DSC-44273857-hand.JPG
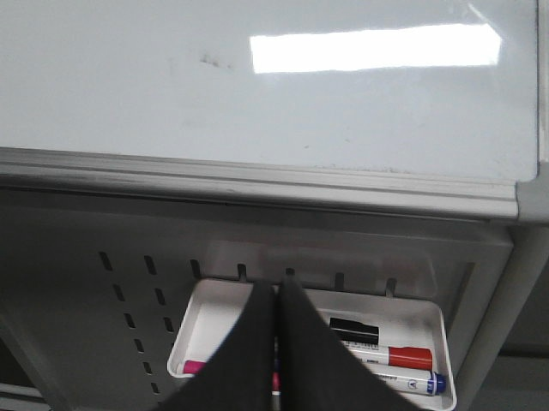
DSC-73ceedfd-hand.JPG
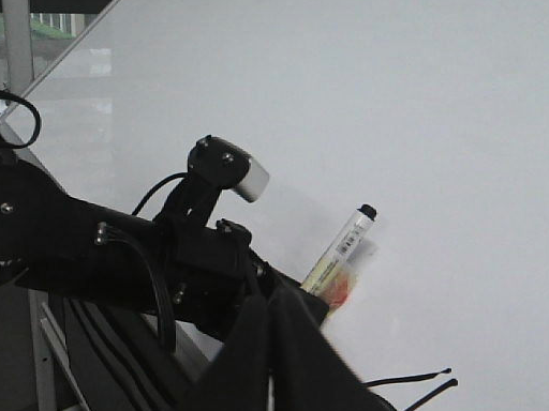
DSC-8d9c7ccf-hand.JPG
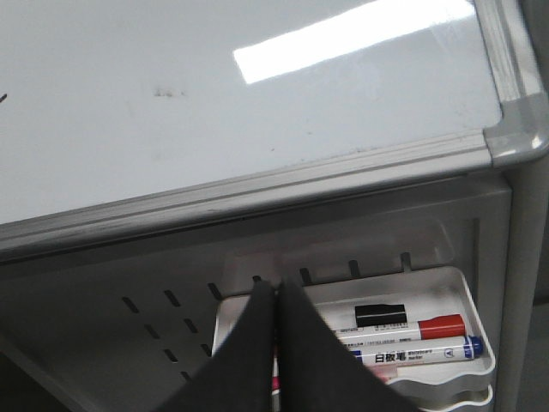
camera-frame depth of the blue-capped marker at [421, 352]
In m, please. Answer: 0.303 m
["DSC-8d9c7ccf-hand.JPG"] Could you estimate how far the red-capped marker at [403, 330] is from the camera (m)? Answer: 0.317 m
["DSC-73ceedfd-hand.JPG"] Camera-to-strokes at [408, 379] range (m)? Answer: 0.348 m
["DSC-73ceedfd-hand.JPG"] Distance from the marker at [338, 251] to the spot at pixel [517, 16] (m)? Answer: 0.258 m
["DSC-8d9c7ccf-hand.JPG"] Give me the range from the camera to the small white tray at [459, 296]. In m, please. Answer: 0.323 m
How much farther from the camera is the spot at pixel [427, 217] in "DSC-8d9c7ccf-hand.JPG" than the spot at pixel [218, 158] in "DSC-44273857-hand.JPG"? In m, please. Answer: 0.060 m
